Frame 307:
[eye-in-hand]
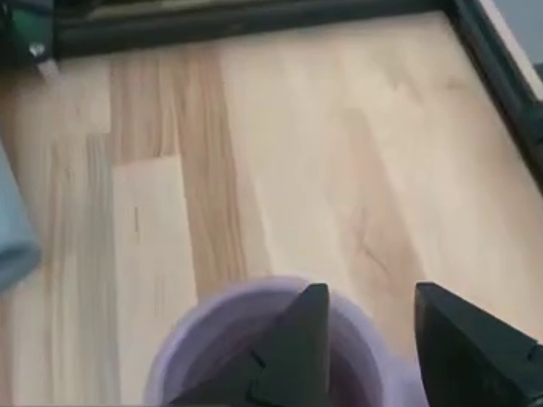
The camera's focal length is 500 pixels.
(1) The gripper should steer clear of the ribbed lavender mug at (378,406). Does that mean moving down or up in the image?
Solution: up
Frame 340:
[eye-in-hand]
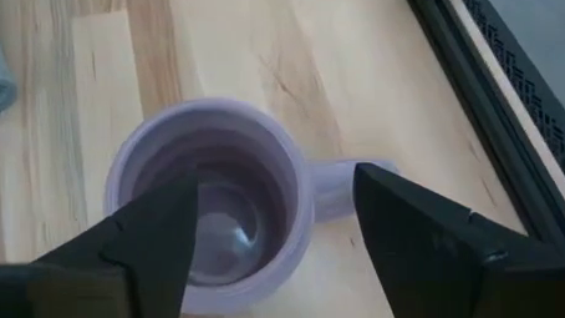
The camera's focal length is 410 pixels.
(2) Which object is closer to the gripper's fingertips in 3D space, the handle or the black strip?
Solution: the handle
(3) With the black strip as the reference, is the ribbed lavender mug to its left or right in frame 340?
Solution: left
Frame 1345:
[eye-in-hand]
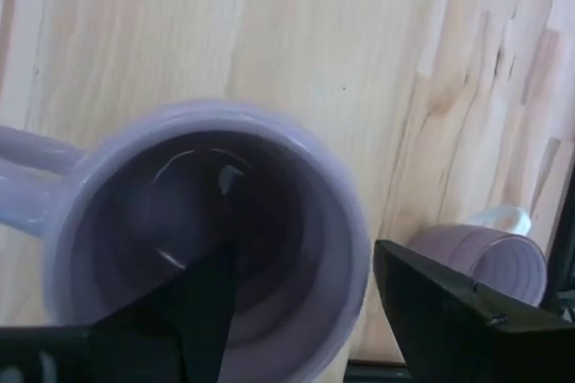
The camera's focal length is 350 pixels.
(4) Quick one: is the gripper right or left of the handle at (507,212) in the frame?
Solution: left
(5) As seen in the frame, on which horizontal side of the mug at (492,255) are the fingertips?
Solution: left
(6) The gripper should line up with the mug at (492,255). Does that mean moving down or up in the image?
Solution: down
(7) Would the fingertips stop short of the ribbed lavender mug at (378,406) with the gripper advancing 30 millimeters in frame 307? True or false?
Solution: true
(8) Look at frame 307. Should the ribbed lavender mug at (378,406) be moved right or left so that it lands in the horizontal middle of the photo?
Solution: left
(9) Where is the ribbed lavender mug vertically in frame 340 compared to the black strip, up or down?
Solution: up
